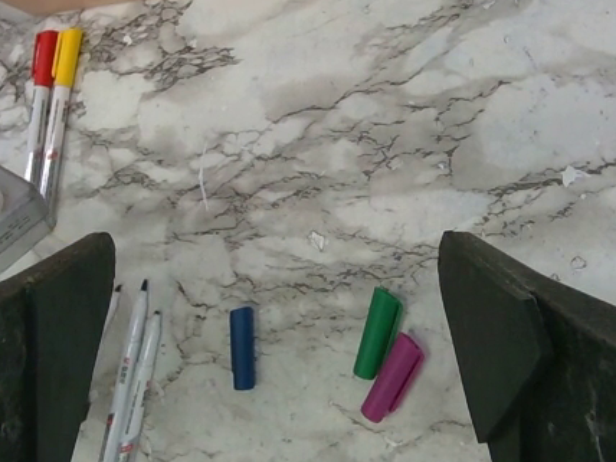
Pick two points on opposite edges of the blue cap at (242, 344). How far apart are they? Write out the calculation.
Real span: about 4.2 cm
Opposite edges: (241, 307), (244, 390)
Span in pixels = sqrt((244 - 241)^2 + (390 - 307)^2) = 83 px
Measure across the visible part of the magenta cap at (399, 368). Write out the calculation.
Real span: about 4.3 cm
Opposite edges: (371, 422), (415, 339)
Span in pixels = sqrt((415 - 371)^2 + (422 - 339)^2) = 94 px
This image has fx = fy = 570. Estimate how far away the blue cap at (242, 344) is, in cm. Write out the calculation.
Depth = focal length * real span / span in pixels = 570 * 4.2 / 83 = 28.8 cm
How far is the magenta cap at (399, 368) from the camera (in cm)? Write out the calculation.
Depth = focal length * real span / span in pixels = 570 * 4.3 / 94 = 26.1 cm
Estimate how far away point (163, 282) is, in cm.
33.1
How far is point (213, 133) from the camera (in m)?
0.330
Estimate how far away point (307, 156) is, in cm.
30.1
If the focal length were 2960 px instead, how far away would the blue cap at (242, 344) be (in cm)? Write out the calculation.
Depth = focal length * real span / span in pixels = 2960 * 4.2 / 83 = 149.8 cm
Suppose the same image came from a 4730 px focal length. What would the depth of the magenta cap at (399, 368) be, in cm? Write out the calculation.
Depth = focal length * real span / span in pixels = 4730 * 4.3 / 94 = 216.4 cm
